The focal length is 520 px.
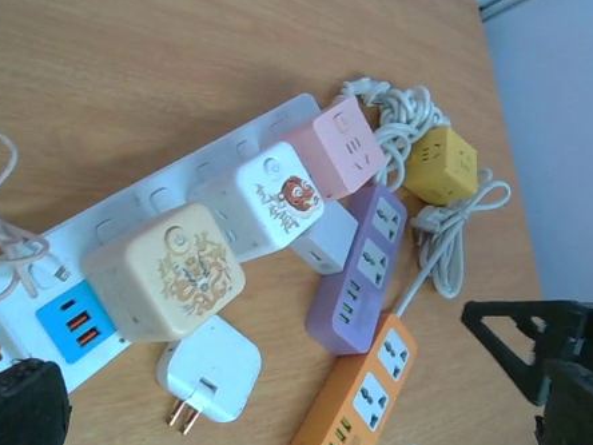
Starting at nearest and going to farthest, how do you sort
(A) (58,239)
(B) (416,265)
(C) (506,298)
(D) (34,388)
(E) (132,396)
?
1. (D) (34,388)
2. (A) (58,239)
3. (E) (132,396)
4. (B) (416,265)
5. (C) (506,298)

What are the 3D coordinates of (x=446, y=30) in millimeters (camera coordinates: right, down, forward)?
(216, -277, 740)

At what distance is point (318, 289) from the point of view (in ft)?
1.461

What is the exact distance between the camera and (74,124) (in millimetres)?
333

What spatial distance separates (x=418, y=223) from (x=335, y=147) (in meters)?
0.212

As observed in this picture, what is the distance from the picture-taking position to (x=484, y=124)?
0.752 m

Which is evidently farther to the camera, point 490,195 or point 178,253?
point 490,195

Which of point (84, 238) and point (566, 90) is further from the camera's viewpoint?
point (566, 90)

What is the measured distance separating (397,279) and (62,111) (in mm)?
344

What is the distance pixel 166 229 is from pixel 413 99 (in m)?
0.379

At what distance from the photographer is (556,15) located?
2.630ft

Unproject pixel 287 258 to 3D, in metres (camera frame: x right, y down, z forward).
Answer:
(-0.007, 0.030, 0.433)

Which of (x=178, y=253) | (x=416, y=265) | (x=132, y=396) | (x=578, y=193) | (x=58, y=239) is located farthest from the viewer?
(x=578, y=193)

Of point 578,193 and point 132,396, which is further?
point 578,193

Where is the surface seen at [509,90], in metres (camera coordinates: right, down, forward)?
(0.351, -0.218, 0.850)

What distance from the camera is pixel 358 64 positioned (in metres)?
0.567

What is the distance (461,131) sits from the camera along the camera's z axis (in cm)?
69.7

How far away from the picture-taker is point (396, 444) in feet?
1.550

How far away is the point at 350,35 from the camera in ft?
1.872

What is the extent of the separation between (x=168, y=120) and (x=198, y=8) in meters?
0.111

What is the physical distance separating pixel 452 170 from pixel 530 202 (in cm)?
35.2

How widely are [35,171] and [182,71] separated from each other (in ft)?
0.468

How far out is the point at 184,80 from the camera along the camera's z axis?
0.401m
